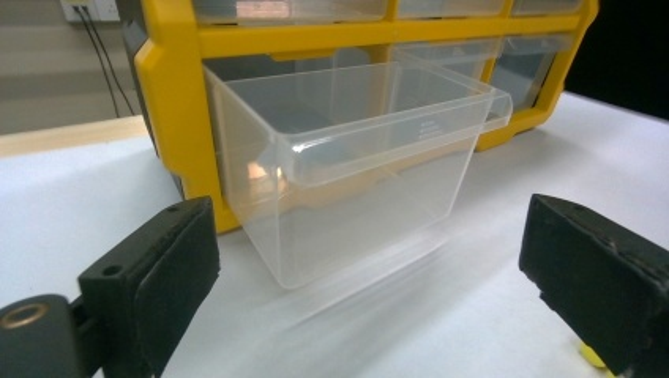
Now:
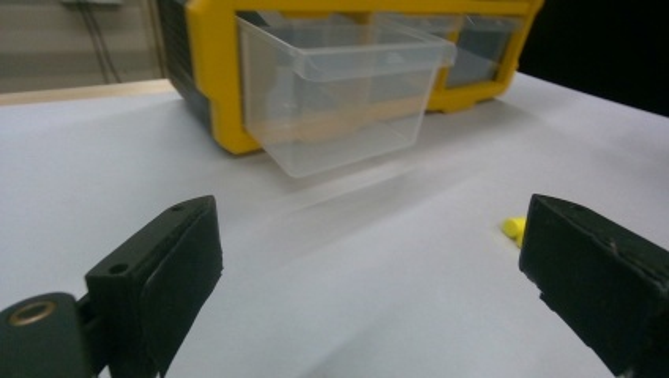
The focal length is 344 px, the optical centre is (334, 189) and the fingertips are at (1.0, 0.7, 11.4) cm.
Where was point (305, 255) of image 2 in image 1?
out of view
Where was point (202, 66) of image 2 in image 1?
[162, 138]
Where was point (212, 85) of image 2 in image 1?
[177, 161]
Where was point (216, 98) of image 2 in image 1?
[185, 175]
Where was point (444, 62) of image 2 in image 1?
[491, 118]
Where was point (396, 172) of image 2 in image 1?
[425, 249]
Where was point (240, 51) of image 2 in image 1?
[213, 112]
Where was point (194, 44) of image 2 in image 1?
[150, 108]
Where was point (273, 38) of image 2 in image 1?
[250, 112]
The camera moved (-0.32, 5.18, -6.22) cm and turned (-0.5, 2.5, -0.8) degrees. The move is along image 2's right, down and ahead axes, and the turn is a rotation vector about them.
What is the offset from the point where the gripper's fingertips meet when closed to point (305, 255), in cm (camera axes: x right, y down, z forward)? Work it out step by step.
Match in image 1: out of view, so can't triangulate
Depth ≈ 20.0 cm
Right of the camera = (x − centre x) × depth ÷ focal length = (305 − 334) × 20.0 ÷ 344 = -1.7 cm
Down from the camera = (y − centre y) × depth ÷ focal length = (255 − 189) × 20.0 ÷ 344 = 3.8 cm
Offset = (right, down, depth) − fingertips = (-1.7, 3.8, 20.0) − (1.0, 0.7, 11.4) = (-2.7, 3.1, 8.6) cm
Would closing now pinch that exact spot? no
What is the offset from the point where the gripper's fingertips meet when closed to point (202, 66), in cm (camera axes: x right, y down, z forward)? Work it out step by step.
Match in image 1: (162, 138)
Lens distortion: small
With the camera's turn undone = (162, 138) rotated by (0.5, -2.5, 0.8) degrees = (143, 131)
Shift in y = 131 − 66 = 65 px
Pixels from centre = 131 − 189 = -58 px
Depth = (focal length × move down − pixels from centre × move ahead) ÷ shift = (344 × 5.18 − (-58) × (-6.22)) ÷ 65 = (1781.92 − 360.76) ÷ 65 = 1421.16 ÷ 65 = 21.9 cm
Right of the camera = (x − centre x) × depth ÷ focal length = (202 − 334) × 21.9 ÷ 344 = -8.4 cm
Down from the camera = (y − centre y) × depth ÷ focal length = (66 − 189) × 21.9 ÷ 344 = -7.8 cm
Offset = (right, down, depth) − fingertips = (-8.4, -7.8, 21.9) − (1.0, 0.7, 11.4) = (-9.4, -8.5, 10.5) cm
Would closing now pinch that exact spot? no
